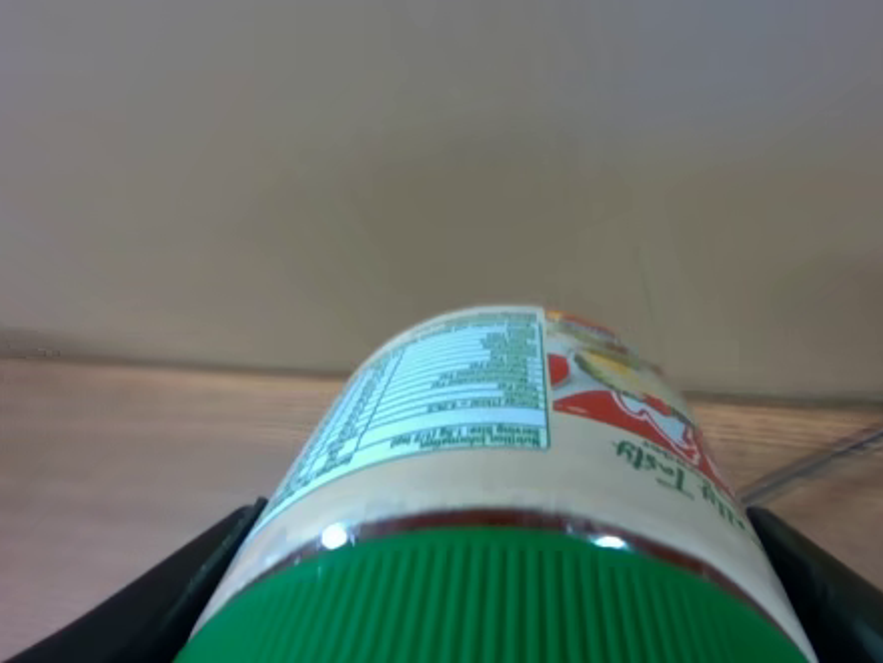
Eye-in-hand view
How should the jaws travel relative to themselves to get to the green-lidded jar? -> 0.000 metres to the right; 0.027 metres up; 0.025 metres back
What's the sideways correction so the jaws line up with the green ribbed lid? -> 0.004 metres to the left
Can you tell how far the green ribbed lid is from the camera? -> ~0.055 metres
